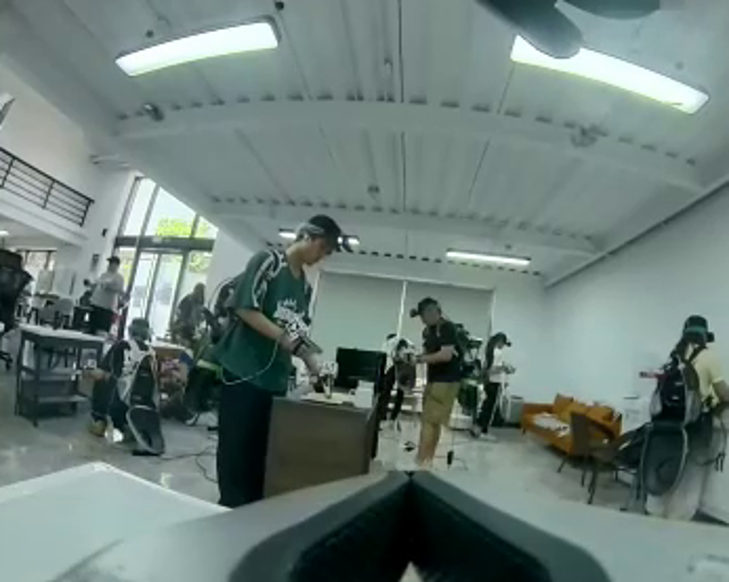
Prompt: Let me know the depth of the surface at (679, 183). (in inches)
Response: Somewhere near 68.5 inches.

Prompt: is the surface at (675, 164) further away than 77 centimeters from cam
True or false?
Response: True

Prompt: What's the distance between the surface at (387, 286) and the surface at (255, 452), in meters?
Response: Straight line: 3.402 meters.

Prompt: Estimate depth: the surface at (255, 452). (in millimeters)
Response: That's 1374 millimeters.

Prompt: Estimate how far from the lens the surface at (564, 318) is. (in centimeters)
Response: That's 411.0 centimeters.

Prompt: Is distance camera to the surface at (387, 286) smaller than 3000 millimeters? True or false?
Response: False

